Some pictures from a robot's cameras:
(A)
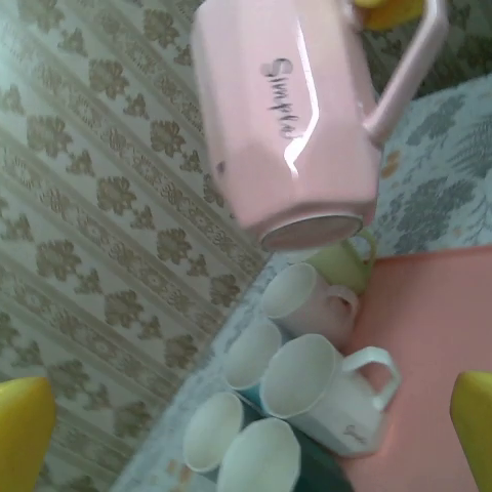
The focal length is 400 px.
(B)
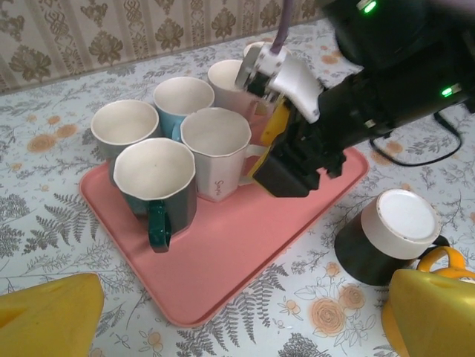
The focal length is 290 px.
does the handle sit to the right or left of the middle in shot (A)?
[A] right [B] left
[A] right
